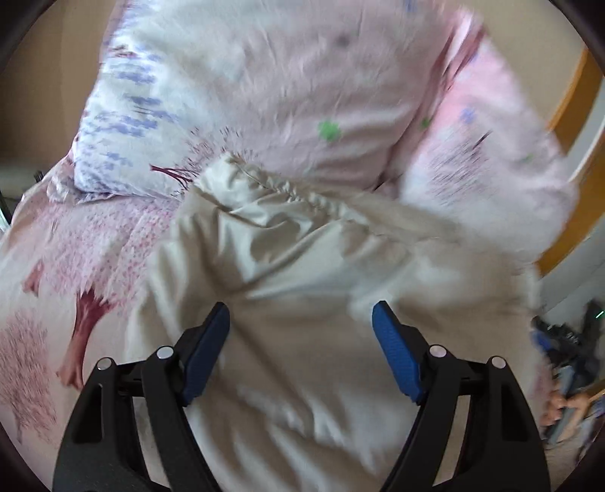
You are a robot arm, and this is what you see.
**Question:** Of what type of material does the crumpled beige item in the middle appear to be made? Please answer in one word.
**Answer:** Fabric

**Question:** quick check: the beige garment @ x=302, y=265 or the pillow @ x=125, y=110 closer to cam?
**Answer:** The beige garment

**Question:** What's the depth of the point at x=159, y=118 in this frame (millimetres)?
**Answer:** 168 millimeters

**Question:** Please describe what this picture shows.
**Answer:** A two-fingered gripper is positioned before a crumpled beige cloth item, with patterned bedding behind it and part of another device visible at the right edge.

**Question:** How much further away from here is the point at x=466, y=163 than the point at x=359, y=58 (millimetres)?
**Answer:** 85 millimeters

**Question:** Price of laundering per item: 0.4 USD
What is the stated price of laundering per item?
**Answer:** 0.4 USD

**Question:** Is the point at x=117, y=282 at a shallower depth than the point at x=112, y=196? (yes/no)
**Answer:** Yes

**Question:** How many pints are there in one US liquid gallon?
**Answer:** There are eight pints in one US liquid gallon.

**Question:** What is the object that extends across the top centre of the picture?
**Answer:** It is a pillow with a printed pattern.

